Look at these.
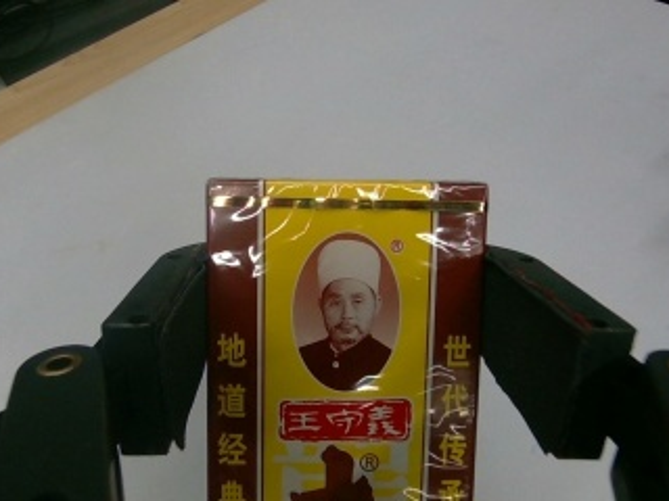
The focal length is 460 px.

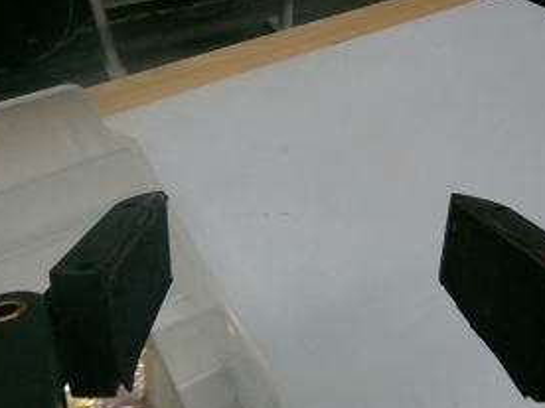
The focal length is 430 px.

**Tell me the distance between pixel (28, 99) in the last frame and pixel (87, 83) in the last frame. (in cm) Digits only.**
149.4

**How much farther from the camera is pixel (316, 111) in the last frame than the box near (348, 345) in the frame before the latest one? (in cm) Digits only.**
30.1

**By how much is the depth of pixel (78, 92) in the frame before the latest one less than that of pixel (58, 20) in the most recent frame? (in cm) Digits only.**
129.3

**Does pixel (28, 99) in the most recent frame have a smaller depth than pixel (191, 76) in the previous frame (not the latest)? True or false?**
True

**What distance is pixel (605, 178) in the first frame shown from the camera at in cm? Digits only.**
26.4

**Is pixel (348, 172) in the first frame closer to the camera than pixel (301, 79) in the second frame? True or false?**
True

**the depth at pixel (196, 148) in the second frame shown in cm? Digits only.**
35.8

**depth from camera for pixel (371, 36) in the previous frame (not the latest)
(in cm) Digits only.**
34.1

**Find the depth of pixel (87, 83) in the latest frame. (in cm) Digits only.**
158.4

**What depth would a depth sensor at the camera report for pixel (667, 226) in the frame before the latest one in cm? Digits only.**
24.6

